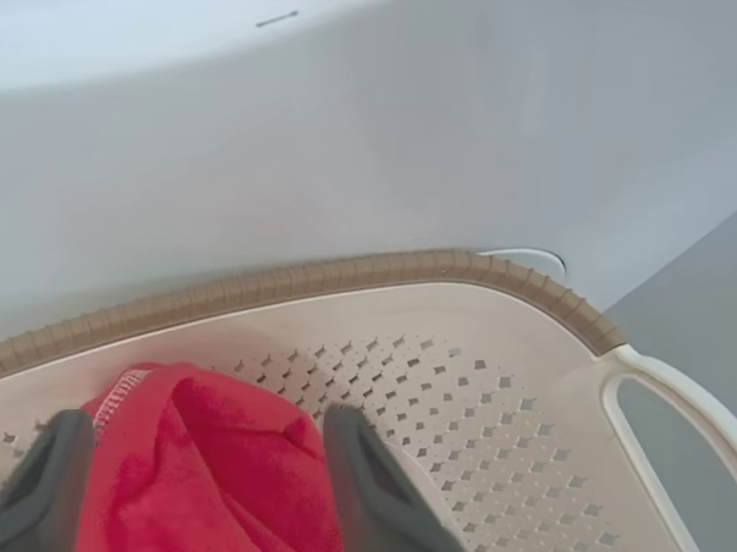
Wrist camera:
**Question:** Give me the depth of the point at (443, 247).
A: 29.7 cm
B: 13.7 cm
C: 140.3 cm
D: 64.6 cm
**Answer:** A

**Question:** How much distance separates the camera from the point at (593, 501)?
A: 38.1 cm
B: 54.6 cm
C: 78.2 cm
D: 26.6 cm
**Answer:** D

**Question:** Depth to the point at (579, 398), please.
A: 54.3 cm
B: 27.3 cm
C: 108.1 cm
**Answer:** B

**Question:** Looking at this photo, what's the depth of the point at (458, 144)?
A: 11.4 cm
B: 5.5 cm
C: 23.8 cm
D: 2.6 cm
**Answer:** C

